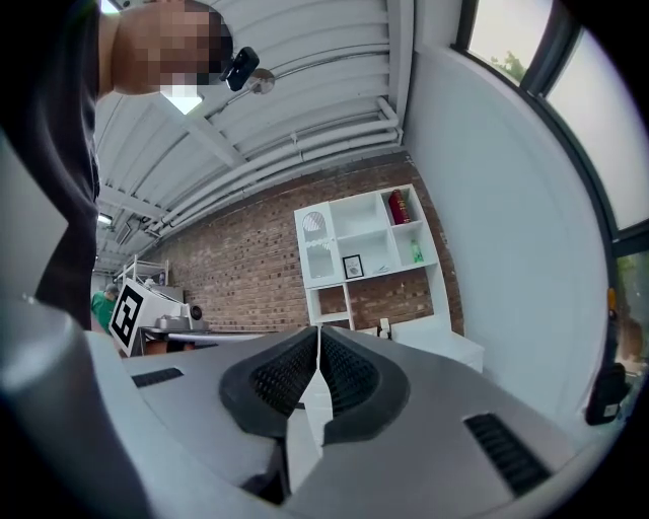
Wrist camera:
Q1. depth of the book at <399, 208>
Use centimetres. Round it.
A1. 106 cm, roughly.

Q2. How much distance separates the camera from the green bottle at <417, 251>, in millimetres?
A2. It's about 1160 mm away.

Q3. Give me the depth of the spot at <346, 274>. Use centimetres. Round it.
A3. About 129 cm.

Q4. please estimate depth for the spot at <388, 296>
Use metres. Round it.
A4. It's 1.26 m away.

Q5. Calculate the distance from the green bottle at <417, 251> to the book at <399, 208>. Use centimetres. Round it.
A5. About 40 cm apart.

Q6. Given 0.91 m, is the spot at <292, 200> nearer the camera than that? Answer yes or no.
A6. no

